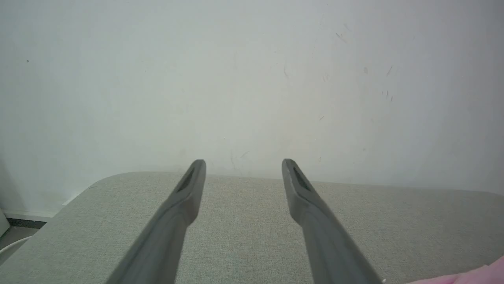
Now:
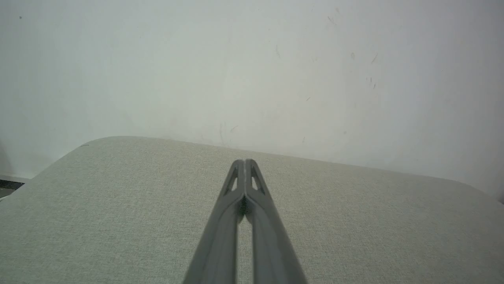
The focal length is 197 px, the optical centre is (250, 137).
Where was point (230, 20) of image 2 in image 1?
[235, 46]
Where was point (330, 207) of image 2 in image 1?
[363, 248]
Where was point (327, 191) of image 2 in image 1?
[356, 227]
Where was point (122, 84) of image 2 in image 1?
[129, 118]
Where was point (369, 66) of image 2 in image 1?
[383, 80]
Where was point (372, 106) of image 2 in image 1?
[391, 120]
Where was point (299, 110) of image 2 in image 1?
[312, 130]
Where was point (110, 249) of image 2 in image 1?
out of view
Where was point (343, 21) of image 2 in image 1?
[352, 36]
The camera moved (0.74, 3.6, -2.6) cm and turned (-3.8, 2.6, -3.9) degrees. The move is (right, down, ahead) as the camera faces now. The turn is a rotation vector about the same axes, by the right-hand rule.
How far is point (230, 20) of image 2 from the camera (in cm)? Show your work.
In image 1: (235, 46)
Lens distortion: small
With the camera's turn undone = (235, 46) rotated by (3.8, -2.6, 3.9) degrees = (232, 28)
Disparity in y = 28 − 20 = 8 px, too small to triangulate
Depth by eye ≈ 47.2 cm
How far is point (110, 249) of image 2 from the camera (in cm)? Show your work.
In image 1: out of view, so can't triangulate
Depth by eye ≈ 20.5 cm
